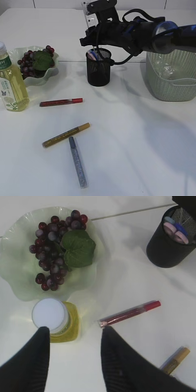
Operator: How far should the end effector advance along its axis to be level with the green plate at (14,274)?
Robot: 308 millimeters.
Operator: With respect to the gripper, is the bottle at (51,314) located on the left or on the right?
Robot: Left.
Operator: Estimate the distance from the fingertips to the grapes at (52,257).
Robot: 321 millimeters.
